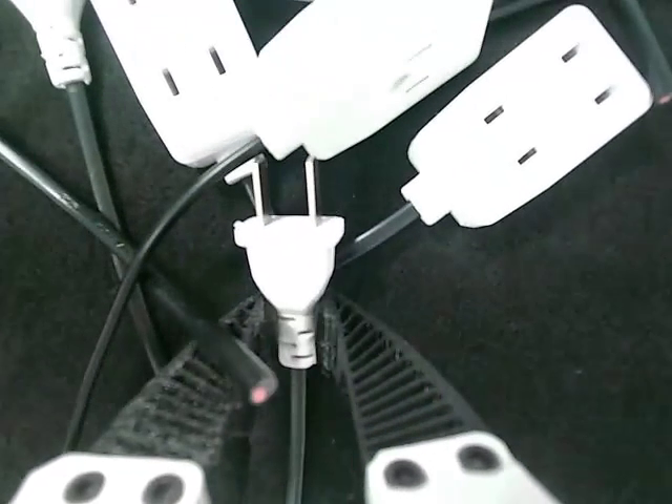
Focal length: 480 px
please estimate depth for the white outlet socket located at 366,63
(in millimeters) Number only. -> 100
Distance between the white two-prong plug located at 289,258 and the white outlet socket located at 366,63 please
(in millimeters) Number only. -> 45
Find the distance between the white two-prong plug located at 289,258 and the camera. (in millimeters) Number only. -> 106
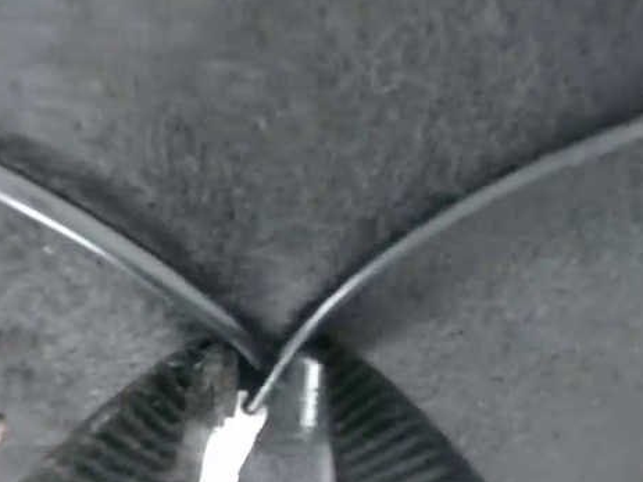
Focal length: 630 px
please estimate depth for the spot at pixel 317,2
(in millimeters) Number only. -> 83
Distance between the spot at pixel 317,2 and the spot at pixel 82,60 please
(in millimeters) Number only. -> 32
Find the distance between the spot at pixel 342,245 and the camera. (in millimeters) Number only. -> 104
